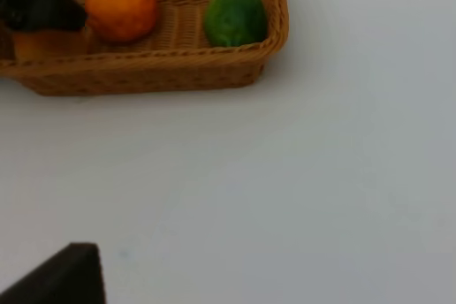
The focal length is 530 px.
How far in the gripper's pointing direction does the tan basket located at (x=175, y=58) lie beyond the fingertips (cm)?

36 centimetres or so.

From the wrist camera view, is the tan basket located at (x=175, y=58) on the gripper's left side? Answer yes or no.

yes

